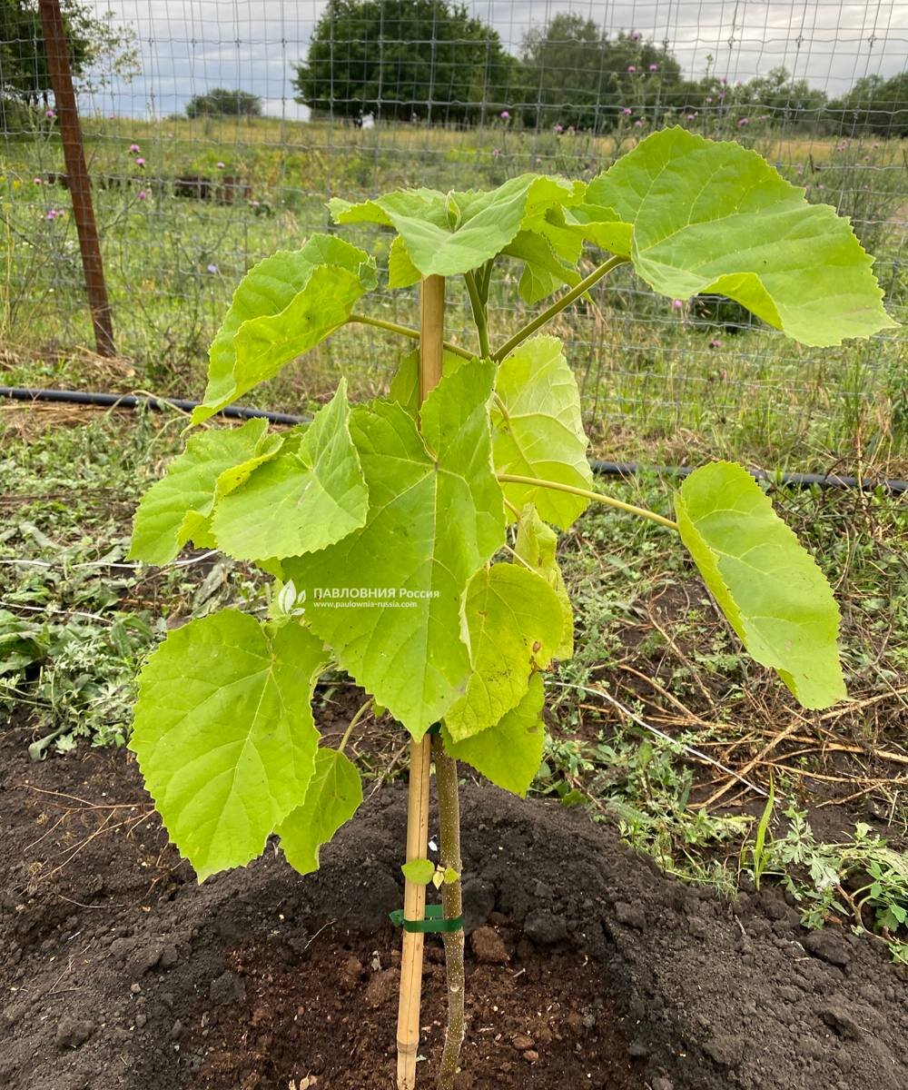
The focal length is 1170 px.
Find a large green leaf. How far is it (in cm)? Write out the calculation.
Location: (412, 550)
Endpoints: (382, 704), (465, 364)
Size in pixels = √((465 − 382)² + (704 − 364)²) = 350 px
Real size ≈ 25.6 cm
Depth = focal length × real size / size in pixels = 1170 × 25.6 / 350 = 85.6 cm
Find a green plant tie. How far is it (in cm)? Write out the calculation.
Location: (429, 921)
Endpoints: (389, 917), (462, 923)
Size in pixels = √((462 − 389)² + (923 − 917)²) = 73 px
Real size ≈ 6.9 cm
Depth = focal length × real size / size in pixels = 1170 × 6.9 / 73 = 110.6 cm
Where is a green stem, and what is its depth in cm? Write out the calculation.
Location: (587, 495)
Endpoints: (498, 473), (677, 523)
Size in pixels = √((677 − 498)² + (523 − 473)²) = 186 px
Real size ≈ 15.4 cm
Depth = focal length × real size / size in pixels = 1170 × 15.4 / 186 = 96.9 cm
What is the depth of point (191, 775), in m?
0.93
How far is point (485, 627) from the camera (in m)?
0.96
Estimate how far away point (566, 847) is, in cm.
150.2
